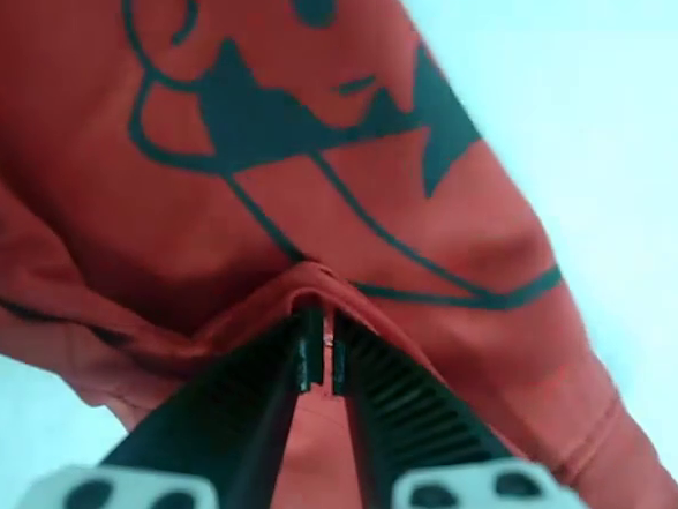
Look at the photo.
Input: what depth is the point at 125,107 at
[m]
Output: 0.123 m.
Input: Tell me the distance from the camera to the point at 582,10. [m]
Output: 0.122 m.
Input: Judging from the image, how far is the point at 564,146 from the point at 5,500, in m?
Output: 0.190 m.
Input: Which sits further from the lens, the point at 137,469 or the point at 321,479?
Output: The point at 321,479.
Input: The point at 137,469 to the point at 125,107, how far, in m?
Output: 0.082 m.
